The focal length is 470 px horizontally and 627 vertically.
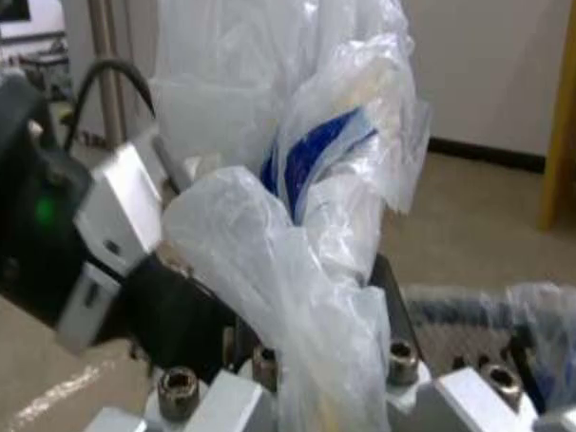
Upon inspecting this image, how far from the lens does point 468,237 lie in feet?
4.398

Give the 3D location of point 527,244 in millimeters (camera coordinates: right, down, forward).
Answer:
(650, 60, 1289)

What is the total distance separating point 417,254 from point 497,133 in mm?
745

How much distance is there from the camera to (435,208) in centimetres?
152.6

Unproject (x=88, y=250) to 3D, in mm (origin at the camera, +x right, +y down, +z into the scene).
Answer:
(-73, 9, 164)

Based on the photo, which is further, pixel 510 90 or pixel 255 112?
pixel 510 90

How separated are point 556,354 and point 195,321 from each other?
150 millimetres

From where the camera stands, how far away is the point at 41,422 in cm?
80.5

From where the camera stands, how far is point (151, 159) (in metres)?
0.191

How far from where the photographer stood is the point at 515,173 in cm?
173.8

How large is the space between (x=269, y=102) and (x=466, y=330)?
0.492 feet

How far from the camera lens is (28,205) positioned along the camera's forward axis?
0.158 meters

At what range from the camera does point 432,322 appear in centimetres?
22.8

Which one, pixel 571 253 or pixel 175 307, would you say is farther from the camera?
pixel 571 253

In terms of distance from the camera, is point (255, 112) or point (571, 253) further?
point (571, 253)

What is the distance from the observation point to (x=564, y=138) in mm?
1334

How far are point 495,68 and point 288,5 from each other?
1847 millimetres
